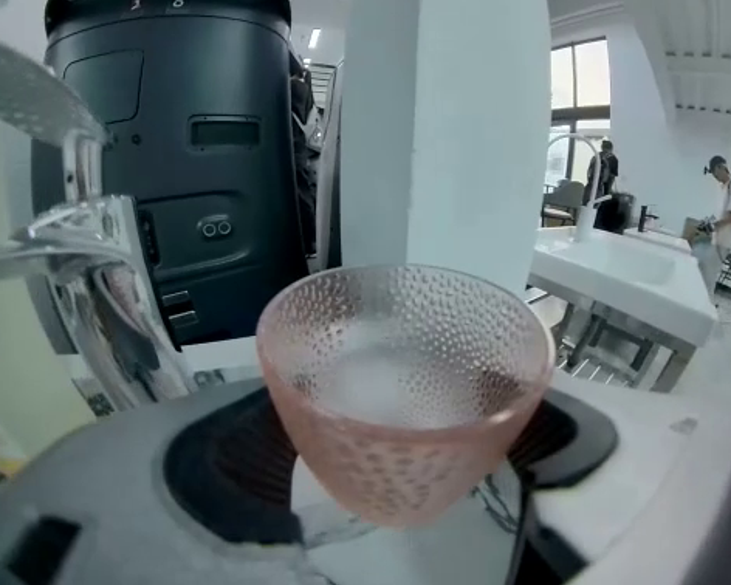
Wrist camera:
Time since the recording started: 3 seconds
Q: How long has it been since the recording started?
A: 3 seconds
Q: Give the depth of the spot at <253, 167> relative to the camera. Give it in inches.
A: 14.3 inches
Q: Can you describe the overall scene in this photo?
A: A translucent pink bowl with a dimpled texture sits between the dark jaws of a gripper, close to a shiny metal faucet. Behind it are a large dark machine-like panel and a pale pillar. On the right, there is a white sink, and people are visible in the background of a bright room.
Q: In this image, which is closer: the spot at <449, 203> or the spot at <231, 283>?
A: the spot at <449, 203>
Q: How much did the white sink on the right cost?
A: The photo doesn't show what the sink cost, so I can't tell.
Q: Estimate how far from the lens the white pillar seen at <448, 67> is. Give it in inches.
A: 5.1 inches
